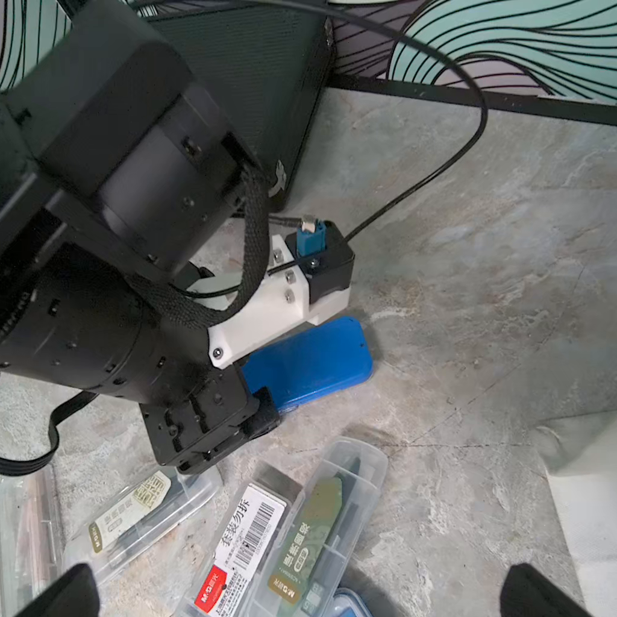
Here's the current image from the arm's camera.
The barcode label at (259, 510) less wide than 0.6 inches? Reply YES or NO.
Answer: NO
